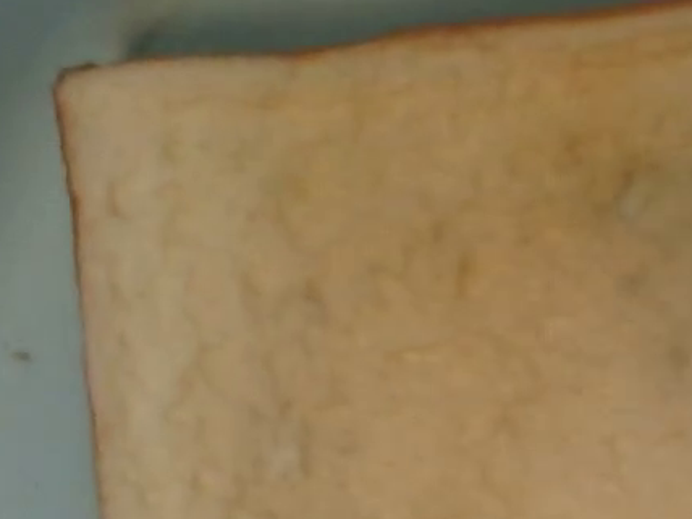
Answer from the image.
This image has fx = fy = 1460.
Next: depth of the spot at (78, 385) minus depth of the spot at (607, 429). Looks like 3.6 cm.
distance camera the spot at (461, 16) It's roughly 18.4 cm from the lens.
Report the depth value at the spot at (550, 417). Approximately 16.7 cm.
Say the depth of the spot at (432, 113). The camera is 17.0 cm from the spot at (432, 113).
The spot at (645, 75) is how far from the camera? It's about 16.3 cm away.
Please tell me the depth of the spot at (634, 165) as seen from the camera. The camera is 16.3 cm from the spot at (634, 165).
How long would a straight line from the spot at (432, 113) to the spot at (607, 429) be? It's about 4.2 cm.
